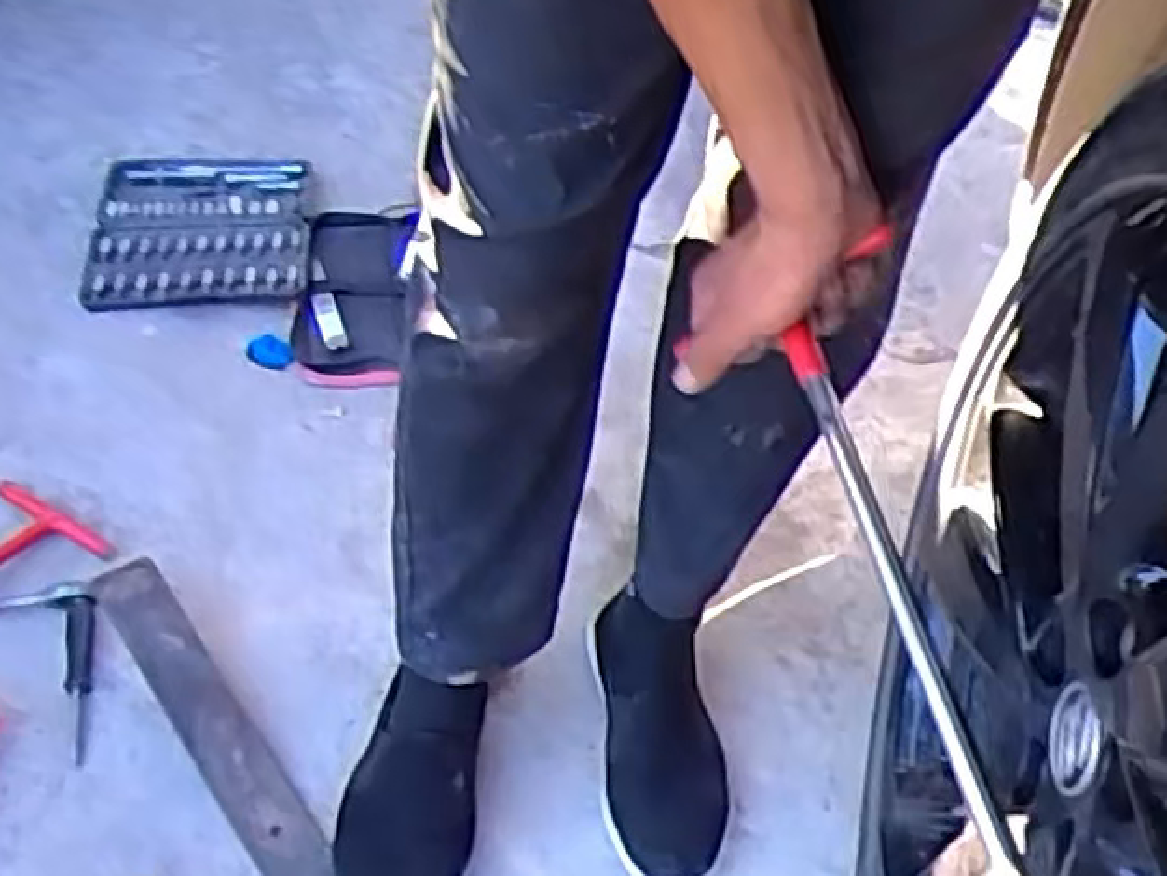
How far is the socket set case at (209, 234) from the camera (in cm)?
136.0
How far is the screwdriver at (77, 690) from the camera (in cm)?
95.1
